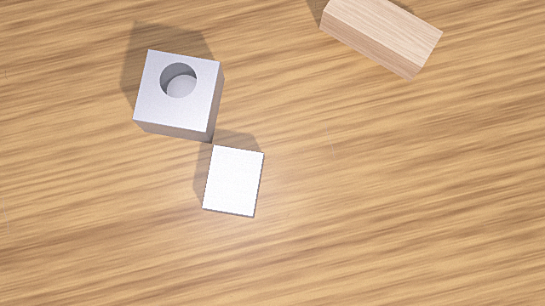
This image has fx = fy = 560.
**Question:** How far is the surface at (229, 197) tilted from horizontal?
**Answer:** Around 0°.

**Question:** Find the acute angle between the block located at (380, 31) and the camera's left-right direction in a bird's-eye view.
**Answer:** Around 32°.

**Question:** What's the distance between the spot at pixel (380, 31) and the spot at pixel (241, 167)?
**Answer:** Around 0.19m.

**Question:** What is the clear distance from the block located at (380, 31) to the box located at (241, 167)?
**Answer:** Around 0.14m.

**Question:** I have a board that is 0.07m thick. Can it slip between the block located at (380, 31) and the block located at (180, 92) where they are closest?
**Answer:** Yes.

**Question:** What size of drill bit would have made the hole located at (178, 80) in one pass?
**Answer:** Around 0.03m.

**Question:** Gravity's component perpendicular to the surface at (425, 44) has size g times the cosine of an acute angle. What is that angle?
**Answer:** Around 0°.

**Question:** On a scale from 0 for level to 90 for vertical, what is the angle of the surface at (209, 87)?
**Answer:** Around 1°.

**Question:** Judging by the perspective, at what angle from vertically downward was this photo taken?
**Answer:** Around 10°.

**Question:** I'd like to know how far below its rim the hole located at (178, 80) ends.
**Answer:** Around 0.04m.

